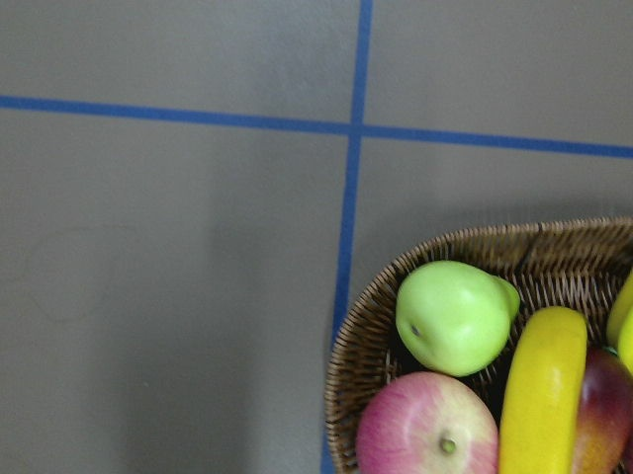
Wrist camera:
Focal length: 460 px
The green pear less wide than 6 inches?
yep
Which of the yellow banana and the basket is at the greater distance from the camera?
the basket
If you measured straight from the yellow banana near (539, 395) to the pink-red apple near (426, 430) with a ruler, what would you get?
about 2.7 inches
I'm wondering how far the basket near (466, 241) is from the green pear near (451, 316).
about 2.5 inches
What is the distance between the camera and the pink-red apple?
about 10.0 inches
